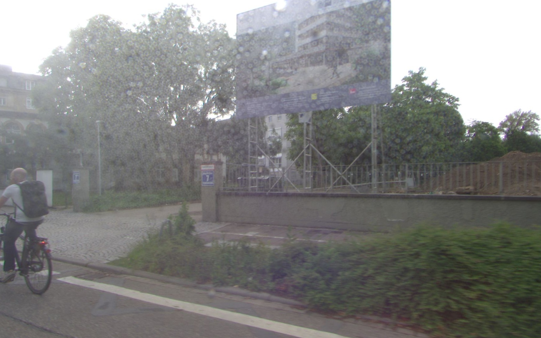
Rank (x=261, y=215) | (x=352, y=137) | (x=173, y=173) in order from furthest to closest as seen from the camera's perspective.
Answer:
1. (x=173, y=173)
2. (x=352, y=137)
3. (x=261, y=215)

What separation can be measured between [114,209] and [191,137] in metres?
7.44

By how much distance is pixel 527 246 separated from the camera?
12.2 feet

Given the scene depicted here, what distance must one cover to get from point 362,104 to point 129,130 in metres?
18.3

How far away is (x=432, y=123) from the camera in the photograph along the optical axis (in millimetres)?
29518

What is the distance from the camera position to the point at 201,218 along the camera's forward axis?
11.6 meters

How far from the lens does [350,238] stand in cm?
783

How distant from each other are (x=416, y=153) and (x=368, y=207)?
52.7 meters

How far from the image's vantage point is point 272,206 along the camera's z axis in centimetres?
978

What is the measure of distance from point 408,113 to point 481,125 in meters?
54.1

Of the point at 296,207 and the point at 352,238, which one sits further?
the point at 296,207

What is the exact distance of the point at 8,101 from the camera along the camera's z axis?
5205 centimetres

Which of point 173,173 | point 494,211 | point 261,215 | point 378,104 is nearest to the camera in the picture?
point 494,211

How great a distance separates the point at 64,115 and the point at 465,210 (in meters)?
29.1

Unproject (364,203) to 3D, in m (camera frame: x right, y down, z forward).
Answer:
(2.48, 0.88, 8.55)

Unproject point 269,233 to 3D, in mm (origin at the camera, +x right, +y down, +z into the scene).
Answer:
(-33, 1680, 8544)

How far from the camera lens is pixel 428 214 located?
310 inches

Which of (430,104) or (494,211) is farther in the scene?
(430,104)

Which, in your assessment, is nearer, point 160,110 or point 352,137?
point 160,110

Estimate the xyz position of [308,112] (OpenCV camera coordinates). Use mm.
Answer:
(1166, -1652, 9946)

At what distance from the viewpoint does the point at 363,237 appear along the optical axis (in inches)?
315

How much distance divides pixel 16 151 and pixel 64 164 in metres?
8.01

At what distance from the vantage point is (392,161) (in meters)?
46.2
